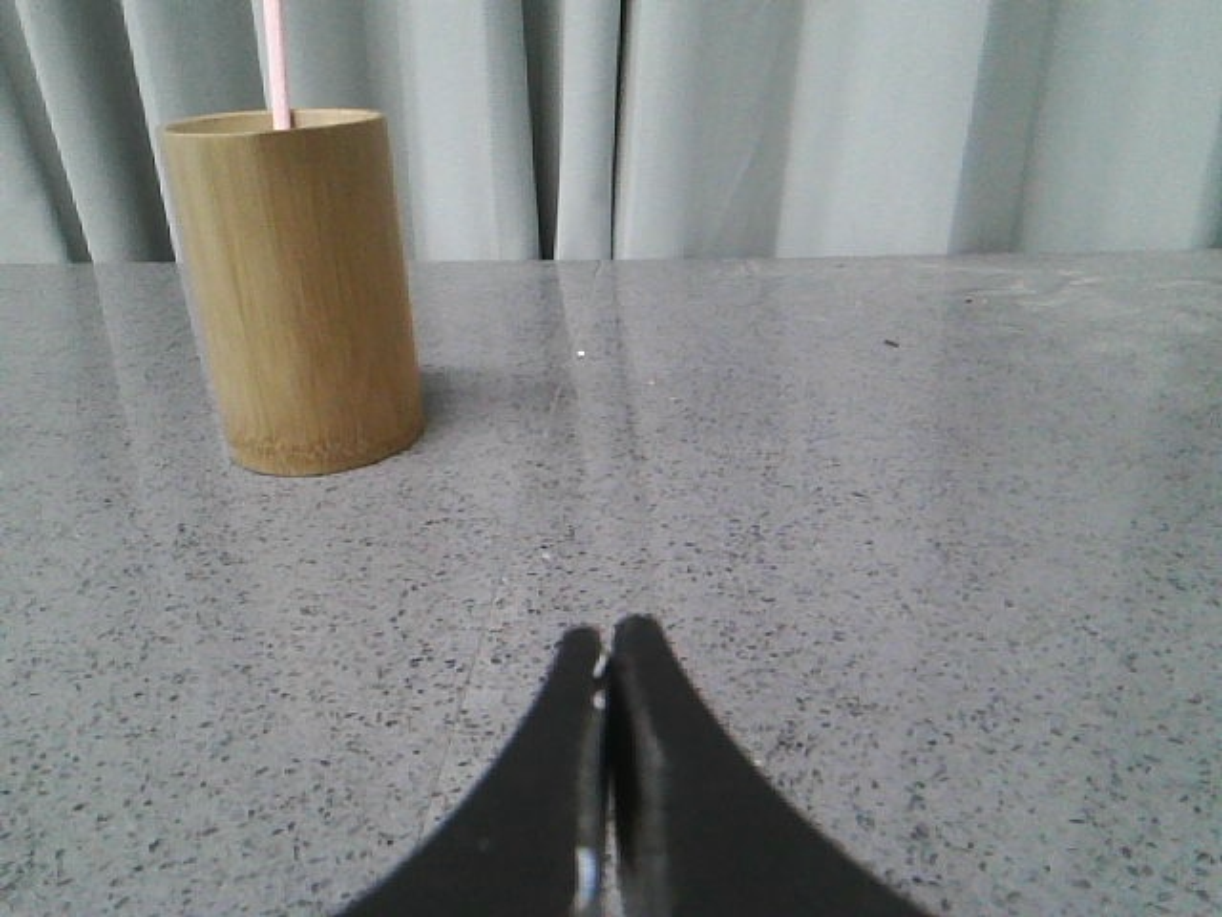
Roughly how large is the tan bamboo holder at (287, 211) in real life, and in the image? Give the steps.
Actual span ≈ 12.6 cm
Opposite edges: (274, 130), (318, 473)
Span in pixels = √((318 - 274)² + (473 - 130)²) = 346 px
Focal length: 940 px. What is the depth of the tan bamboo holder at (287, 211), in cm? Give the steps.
Distance = focal length × actual span / span in pixels = 940 × 12.6 / 346 = 34.2 cm
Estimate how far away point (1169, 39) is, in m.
0.61
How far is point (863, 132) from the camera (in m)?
0.65
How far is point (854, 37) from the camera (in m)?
0.63
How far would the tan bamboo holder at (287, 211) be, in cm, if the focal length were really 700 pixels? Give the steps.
Distance = focal length × actual span / span in pixels = 700 × 12.6 / 346 = 25.5 cm
